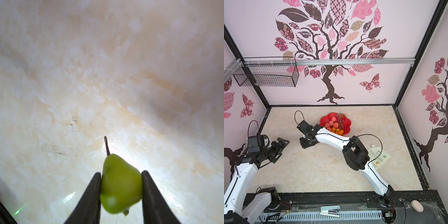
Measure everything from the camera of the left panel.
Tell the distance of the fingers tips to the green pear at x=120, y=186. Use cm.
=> The green pear at x=120, y=186 is located 1.6 centimetres from the end effector's fingertips.
